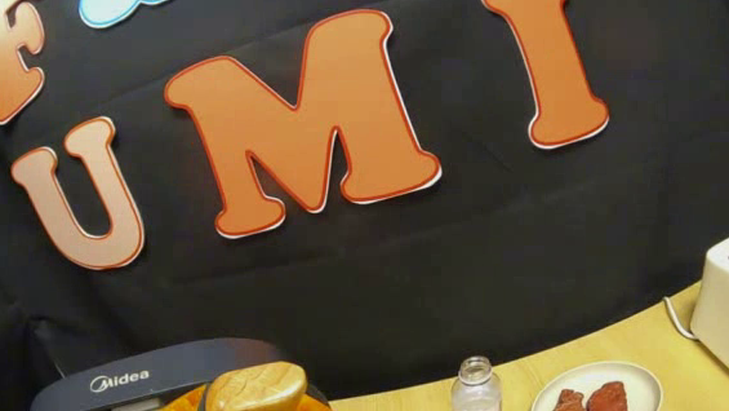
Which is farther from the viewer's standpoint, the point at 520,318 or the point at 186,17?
the point at 520,318

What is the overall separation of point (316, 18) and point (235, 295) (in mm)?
528

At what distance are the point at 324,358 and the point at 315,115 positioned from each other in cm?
47.0

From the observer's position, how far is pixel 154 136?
0.596 metres

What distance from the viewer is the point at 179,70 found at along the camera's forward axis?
56.8cm

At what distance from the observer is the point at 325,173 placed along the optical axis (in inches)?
23.87

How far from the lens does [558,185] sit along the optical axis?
0.613 metres

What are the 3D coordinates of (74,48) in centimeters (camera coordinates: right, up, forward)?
(-50.0, 33.4, 55.5)

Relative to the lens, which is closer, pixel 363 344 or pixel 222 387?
pixel 222 387

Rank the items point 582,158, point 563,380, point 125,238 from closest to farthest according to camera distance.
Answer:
point 563,380 → point 582,158 → point 125,238

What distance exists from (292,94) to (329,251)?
276 millimetres

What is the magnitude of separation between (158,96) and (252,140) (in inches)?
7.19

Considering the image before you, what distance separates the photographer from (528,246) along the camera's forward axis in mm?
636

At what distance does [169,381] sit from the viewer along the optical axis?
6.91 inches

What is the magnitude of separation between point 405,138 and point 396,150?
23 mm

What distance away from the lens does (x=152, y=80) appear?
0.573 meters

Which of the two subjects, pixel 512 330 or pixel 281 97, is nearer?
pixel 281 97

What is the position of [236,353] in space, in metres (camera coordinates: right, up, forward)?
(-0.065, -0.092, 0.203)

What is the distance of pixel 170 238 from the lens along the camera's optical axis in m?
0.645

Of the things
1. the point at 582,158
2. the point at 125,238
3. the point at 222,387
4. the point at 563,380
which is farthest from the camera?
the point at 125,238

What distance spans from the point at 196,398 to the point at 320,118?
0.514 m

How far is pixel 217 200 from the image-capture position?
0.624 meters

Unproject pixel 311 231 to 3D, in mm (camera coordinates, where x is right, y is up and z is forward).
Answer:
(-81, -47, 634)
